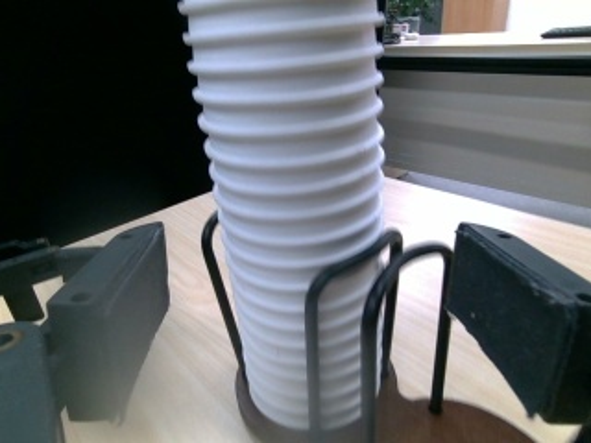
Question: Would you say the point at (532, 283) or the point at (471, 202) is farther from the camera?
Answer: My answer is the point at (471, 202).

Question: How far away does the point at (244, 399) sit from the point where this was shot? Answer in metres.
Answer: That's 0.255 meters.

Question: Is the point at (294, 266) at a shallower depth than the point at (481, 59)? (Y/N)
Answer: Y.

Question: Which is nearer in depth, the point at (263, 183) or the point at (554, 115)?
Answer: The point at (263, 183), it seems.

